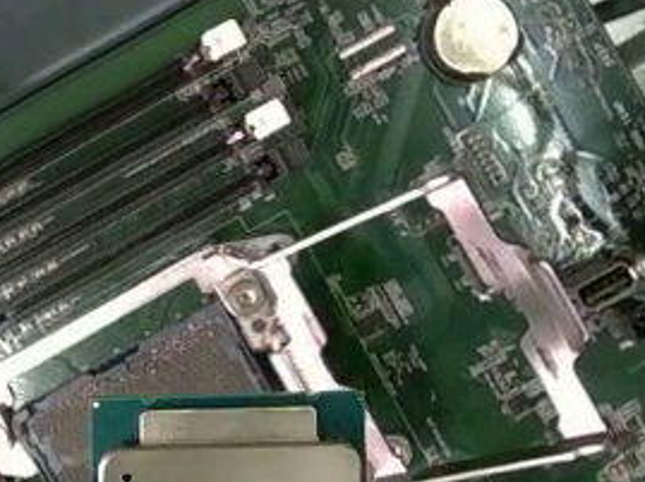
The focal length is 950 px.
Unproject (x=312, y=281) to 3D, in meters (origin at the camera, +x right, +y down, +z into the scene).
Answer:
(-0.003, 0.010, 0.234)

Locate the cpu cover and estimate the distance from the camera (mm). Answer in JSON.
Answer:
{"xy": [497, 272], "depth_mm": 239}

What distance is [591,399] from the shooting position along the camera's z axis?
247 millimetres

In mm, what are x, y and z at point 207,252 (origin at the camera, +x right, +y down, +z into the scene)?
(-28, 3, 228)

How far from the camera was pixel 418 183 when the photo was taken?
0.773 ft

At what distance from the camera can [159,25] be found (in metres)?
0.224

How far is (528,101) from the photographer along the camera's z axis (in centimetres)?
23.9

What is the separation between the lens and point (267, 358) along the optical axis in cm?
22.8

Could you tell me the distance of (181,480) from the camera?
0.152 meters

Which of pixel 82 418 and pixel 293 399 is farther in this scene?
pixel 82 418

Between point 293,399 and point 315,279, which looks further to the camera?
point 315,279

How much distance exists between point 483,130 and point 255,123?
5.9cm

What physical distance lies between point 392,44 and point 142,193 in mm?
71

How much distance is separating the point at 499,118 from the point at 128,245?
9.5 cm

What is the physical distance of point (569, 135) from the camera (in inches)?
9.47

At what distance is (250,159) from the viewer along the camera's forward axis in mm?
226

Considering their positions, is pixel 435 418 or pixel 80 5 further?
pixel 435 418

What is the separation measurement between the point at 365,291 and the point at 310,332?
21 mm
